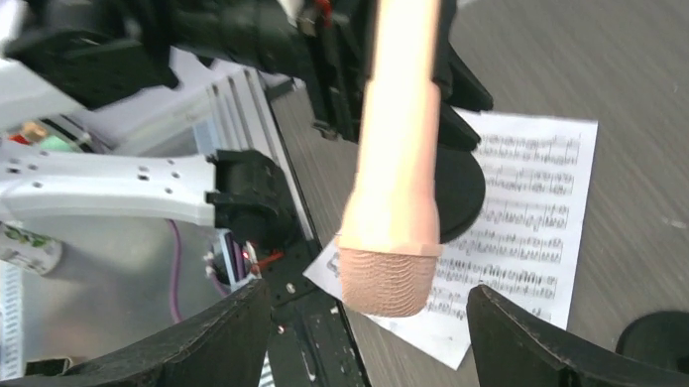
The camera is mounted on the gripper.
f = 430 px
The pink microphone has a depth from the camera of 0.174 metres.
